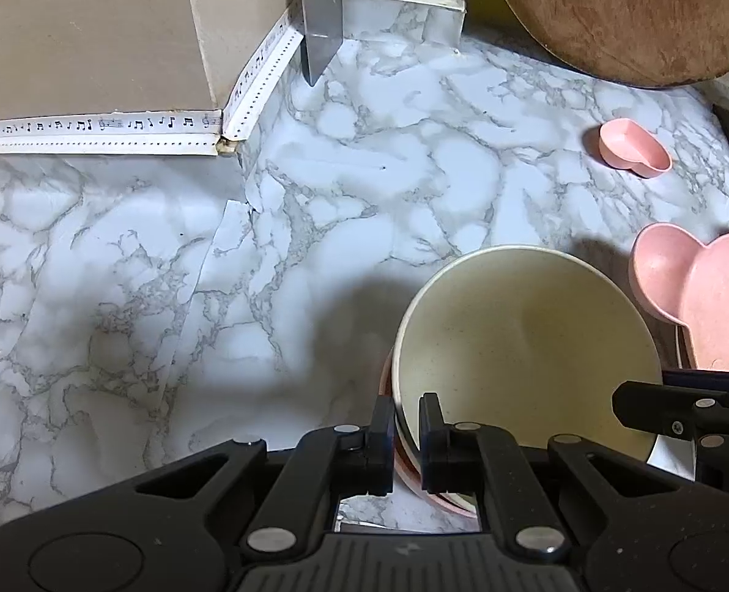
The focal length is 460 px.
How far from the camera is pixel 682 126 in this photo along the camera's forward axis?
1.349 ft

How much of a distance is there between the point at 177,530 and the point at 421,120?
0.378m

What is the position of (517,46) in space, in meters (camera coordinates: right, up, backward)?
(0.171, 0.291, -0.453)

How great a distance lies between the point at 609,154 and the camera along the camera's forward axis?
1.148ft

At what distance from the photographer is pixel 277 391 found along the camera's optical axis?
26.4cm

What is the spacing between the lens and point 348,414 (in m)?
0.258

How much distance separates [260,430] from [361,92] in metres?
0.307

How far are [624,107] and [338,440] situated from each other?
0.491 metres

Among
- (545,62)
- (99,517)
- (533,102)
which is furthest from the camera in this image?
(545,62)

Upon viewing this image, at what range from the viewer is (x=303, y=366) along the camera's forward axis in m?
0.271

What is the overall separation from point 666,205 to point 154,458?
453mm

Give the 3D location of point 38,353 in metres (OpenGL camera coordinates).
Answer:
(-0.236, -0.041, -0.267)

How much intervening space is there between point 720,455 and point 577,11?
450 millimetres

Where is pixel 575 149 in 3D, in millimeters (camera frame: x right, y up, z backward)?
(191, 135, -373)

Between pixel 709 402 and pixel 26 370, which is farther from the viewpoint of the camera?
pixel 26 370

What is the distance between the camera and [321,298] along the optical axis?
29.3 centimetres

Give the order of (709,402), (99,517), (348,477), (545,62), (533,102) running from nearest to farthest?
(99,517) < (348,477) < (709,402) < (533,102) < (545,62)

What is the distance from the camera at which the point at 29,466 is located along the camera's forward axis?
230 millimetres

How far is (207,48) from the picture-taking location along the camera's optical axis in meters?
0.231

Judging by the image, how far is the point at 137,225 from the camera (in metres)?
0.318

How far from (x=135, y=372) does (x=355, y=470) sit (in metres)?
0.222

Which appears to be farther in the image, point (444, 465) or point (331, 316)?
point (331, 316)

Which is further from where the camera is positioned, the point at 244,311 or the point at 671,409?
the point at 244,311
